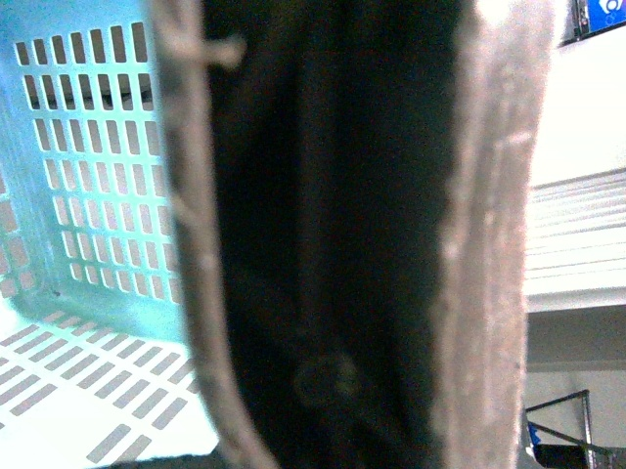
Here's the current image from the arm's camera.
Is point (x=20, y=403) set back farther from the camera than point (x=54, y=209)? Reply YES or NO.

NO

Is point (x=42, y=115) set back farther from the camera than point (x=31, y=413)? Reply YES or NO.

YES

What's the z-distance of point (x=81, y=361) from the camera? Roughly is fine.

26 cm

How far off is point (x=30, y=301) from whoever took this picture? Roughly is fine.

30 cm

